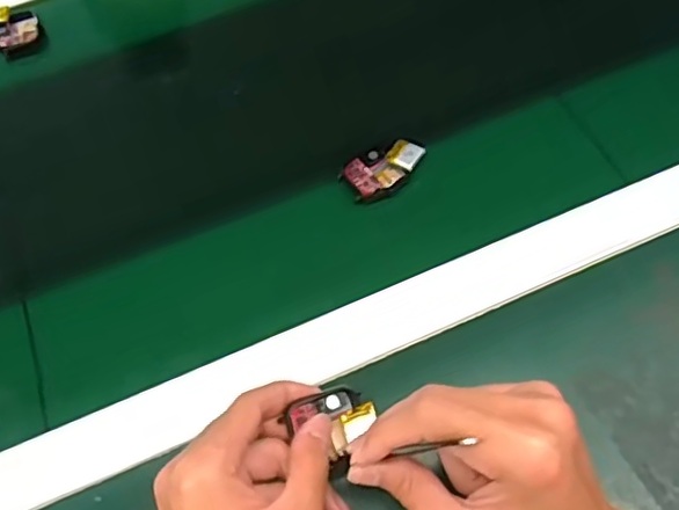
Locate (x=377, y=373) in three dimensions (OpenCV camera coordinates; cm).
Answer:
(2.3, 7.2, 41.4)

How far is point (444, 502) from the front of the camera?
313mm

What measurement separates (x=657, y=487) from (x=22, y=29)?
0.585 metres

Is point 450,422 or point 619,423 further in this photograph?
point 619,423

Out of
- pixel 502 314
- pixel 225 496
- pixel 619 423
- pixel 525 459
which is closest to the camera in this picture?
pixel 525 459

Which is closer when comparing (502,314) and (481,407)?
(481,407)

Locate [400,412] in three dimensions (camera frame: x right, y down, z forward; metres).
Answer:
(0.027, 0.069, 0.302)

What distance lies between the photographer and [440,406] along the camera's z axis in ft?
0.970

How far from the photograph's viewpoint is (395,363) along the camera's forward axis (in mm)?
415

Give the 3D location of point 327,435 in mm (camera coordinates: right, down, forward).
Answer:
(-6, 95, 363)

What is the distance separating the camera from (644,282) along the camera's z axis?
427 millimetres

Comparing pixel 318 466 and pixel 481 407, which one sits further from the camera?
pixel 318 466

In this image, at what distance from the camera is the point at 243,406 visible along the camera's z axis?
1.131ft

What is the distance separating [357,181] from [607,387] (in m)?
0.208

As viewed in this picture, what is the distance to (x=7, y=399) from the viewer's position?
412 millimetres

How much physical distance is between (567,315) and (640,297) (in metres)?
0.047

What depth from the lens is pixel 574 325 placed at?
1.365 ft

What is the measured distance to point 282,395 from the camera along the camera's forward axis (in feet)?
1.193

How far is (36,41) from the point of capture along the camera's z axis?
0.585 metres

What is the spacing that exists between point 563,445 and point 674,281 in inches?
7.66

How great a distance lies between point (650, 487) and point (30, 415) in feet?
1.162

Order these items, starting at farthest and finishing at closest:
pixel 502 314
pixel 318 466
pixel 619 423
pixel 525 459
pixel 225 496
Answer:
pixel 502 314 > pixel 619 423 > pixel 318 466 > pixel 225 496 > pixel 525 459

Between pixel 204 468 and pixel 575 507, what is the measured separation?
6.39 inches
